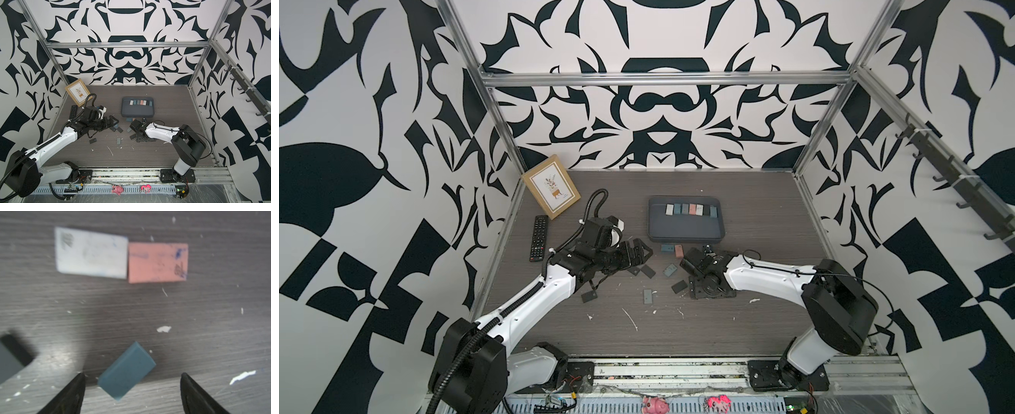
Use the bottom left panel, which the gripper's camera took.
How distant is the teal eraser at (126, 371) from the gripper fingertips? 0.5 inches
